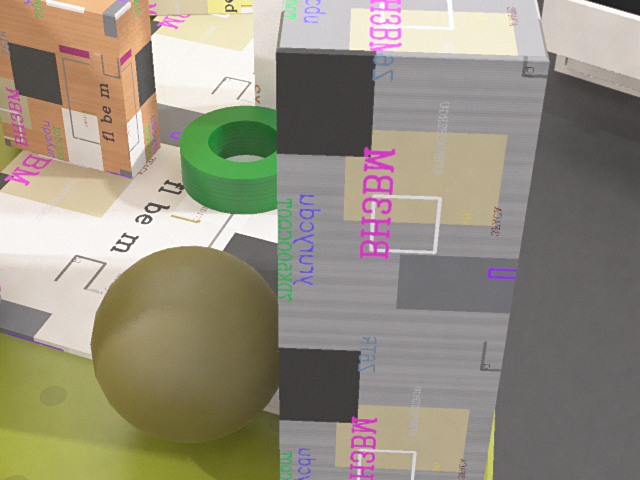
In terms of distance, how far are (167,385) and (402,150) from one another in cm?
14.1

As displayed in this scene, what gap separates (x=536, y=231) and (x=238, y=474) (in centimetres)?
134.3

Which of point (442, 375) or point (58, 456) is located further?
point (58, 456)

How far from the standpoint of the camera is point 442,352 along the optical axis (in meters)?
0.307

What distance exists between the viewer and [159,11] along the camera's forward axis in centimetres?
64.6

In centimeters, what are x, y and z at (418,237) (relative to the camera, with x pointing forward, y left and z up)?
(28.4, -2.3, 0.1)

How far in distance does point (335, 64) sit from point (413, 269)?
0.198 ft

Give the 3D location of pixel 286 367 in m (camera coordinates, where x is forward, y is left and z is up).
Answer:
(0.313, 0.009, -0.034)

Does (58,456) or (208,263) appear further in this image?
(58,456)

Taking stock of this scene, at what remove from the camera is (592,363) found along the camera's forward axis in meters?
1.501

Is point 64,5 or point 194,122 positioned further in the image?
point 194,122

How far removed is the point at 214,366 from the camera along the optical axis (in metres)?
0.374

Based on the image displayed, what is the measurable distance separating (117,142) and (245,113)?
6.0 centimetres

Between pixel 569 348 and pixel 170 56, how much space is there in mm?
1015

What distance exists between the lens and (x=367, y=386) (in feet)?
1.038

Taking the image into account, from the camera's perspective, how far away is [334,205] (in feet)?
0.914

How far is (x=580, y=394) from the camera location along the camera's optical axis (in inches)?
57.45

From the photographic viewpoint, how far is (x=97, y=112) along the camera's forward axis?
51.6 cm

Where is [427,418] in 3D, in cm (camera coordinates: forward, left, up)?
(32.3, -2.9, -4.8)

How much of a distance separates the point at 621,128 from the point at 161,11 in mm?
1388

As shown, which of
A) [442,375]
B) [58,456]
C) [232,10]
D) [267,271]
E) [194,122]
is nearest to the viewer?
[442,375]

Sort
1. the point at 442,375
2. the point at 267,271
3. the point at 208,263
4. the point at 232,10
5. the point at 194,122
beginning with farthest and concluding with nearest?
the point at 232,10
the point at 194,122
the point at 267,271
the point at 208,263
the point at 442,375

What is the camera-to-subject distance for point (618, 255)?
1666 mm
